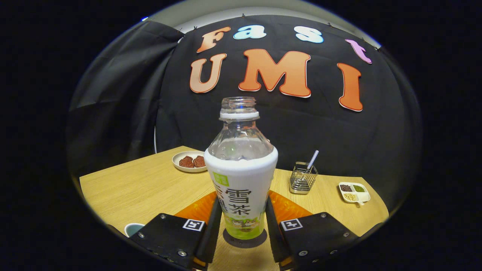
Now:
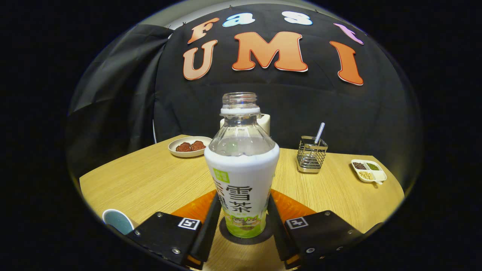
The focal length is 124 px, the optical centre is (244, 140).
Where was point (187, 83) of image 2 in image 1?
[192, 95]
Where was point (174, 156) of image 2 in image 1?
[177, 169]
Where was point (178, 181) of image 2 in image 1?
[184, 195]
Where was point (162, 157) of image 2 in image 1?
[166, 169]
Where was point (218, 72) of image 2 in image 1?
[224, 88]
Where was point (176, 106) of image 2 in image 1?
[179, 116]
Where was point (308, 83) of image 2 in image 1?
[309, 109]
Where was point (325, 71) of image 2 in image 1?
[326, 96]
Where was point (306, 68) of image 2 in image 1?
[309, 94]
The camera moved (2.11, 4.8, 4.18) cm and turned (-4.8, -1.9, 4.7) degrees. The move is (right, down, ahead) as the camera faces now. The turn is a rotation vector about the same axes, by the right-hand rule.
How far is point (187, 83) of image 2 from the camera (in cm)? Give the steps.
Same point in image 1: (192, 95)
Lens distortion: too large to triangulate
Estimated depth ~ 61.7 cm
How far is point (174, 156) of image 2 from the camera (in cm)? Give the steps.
Same point in image 1: (177, 169)
Lens distortion: too large to triangulate
Estimated depth ~ 40.0 cm
